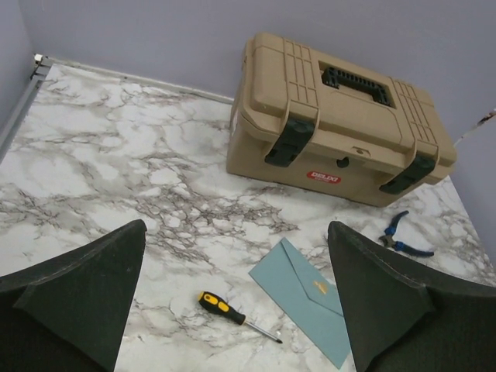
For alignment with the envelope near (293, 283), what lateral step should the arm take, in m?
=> Right by 0.086m.
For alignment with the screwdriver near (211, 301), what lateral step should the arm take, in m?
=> Left by 0.055m.
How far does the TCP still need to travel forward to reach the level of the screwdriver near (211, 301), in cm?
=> 8.8cm.
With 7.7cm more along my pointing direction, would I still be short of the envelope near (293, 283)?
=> Yes.
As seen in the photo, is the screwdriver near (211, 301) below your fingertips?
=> Yes.
